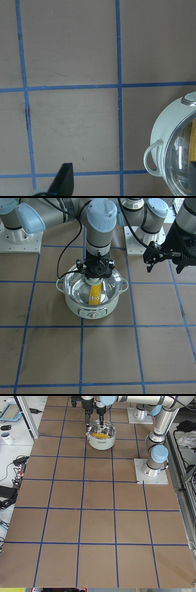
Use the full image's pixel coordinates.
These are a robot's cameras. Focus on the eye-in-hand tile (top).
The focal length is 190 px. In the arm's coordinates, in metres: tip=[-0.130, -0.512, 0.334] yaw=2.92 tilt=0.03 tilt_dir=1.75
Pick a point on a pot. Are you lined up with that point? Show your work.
Pot: at (166, 123)
Going straight down, the gripper lands at: (118, 103)
Gap right in the image ≈ 0.103 m
Gap up in the image ≈ -0.028 m
Image right, in the arm's axes = (cos(yaw), sin(yaw)) = (cos(2.92), sin(2.92)) = (-0.976, 0.220)
Image up, in the arm's axes = (-sin(yaw), cos(yaw)) = (-0.220, -0.976)
Move = gap right × image right + gap up × image up = 0.103 × (-0.976, 0.220) + (-0.028) × (-0.220, -0.976) = (-0.094, 0.050) m
Target = tip + move = (-0.130, -0.512) + (-0.094, 0.050) = (-0.224, -0.462) m
Distance to move = √((-0.094)² + 0.050²) = 0.106 m
Lined up (within 0.02 m)? 0.106 ≥ 0.02, so no
